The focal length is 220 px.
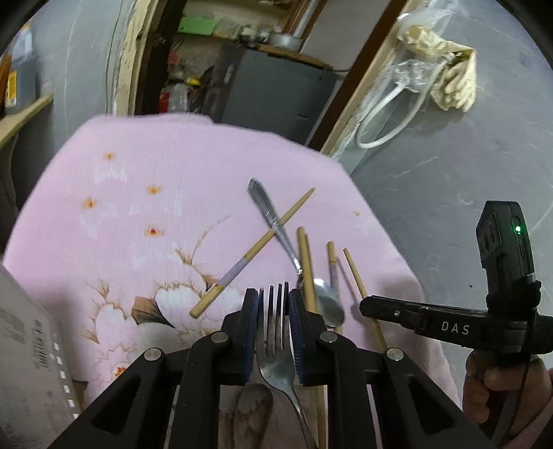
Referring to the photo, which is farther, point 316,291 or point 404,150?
point 404,150

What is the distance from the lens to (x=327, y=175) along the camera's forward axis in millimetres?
349

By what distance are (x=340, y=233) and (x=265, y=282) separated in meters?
0.13

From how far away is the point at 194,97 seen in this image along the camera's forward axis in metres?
1.25

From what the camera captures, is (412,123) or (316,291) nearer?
(316,291)

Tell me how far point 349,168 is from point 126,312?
852 mm

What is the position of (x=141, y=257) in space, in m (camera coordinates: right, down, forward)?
(-0.104, 0.024, 0.144)

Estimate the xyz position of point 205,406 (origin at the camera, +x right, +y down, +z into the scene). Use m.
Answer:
(-0.019, 0.049, 0.042)

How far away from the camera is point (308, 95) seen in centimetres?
92.1

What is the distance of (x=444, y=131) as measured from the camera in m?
0.47

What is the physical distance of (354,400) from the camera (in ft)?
0.14

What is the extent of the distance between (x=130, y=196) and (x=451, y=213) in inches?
27.51

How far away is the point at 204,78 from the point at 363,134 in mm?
1150

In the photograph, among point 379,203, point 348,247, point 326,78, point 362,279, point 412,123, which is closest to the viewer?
point 362,279

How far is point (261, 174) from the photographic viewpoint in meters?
0.27

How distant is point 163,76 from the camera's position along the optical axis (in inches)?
37.17

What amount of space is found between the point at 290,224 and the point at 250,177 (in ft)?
0.25

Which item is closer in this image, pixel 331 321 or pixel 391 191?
pixel 331 321

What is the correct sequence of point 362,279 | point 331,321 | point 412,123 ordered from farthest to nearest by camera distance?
point 412,123 → point 362,279 → point 331,321

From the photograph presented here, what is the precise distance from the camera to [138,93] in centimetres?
45.1

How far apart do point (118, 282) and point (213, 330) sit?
0.08 metres

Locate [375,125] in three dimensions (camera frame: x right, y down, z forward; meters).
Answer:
(0.352, -0.357, 0.669)

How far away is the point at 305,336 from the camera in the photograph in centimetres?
8.0
